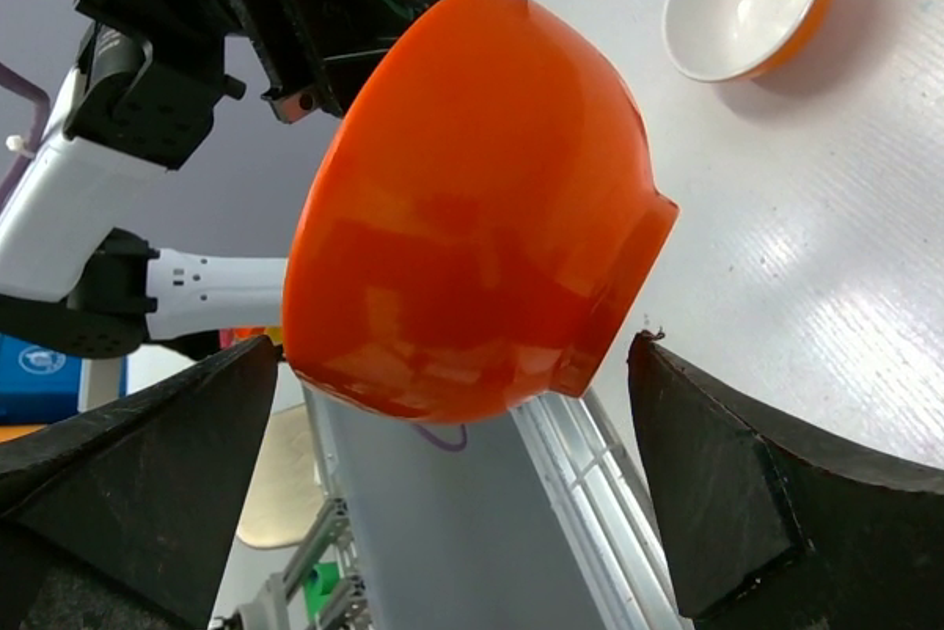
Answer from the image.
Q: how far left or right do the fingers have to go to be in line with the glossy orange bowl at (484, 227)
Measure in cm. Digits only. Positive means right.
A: +0.8
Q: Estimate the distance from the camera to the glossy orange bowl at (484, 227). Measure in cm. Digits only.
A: 11.4
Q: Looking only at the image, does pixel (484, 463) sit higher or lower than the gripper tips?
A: lower
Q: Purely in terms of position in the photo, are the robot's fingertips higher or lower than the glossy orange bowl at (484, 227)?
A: lower
